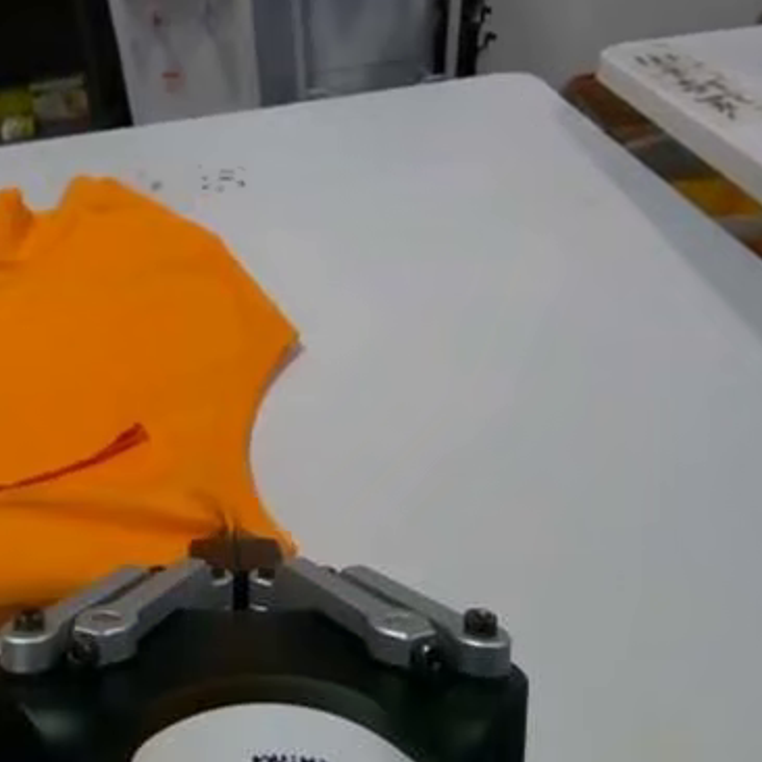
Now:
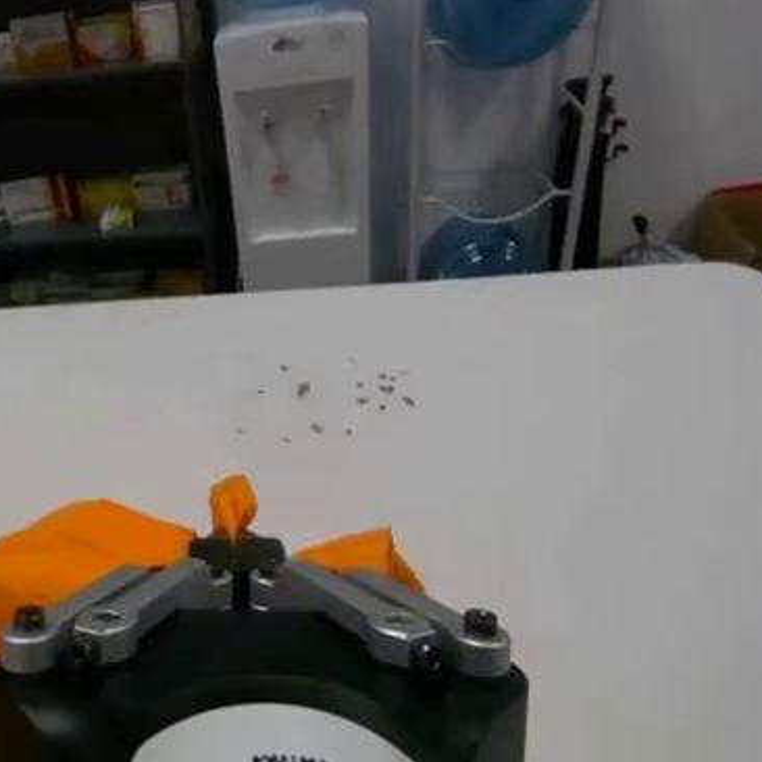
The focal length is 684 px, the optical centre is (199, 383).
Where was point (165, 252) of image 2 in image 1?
hidden
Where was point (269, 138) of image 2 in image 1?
[159, 35]
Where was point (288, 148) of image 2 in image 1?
[177, 43]
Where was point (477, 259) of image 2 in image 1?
hidden
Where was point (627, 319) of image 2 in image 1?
[425, 116]
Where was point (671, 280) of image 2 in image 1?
[466, 88]
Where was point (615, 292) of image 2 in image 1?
[420, 99]
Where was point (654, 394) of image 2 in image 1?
[433, 160]
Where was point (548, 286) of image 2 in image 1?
[368, 100]
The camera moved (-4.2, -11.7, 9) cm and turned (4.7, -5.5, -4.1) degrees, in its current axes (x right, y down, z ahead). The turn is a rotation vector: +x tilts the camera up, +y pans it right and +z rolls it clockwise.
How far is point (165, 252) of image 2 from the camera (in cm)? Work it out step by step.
Match in image 1: hidden, so can't triangulate
Depth by eye ~ 196.4 cm
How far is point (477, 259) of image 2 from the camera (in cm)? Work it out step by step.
Match in image 1: hidden, so can't triangulate
Depth by eye ~ 159.1 cm
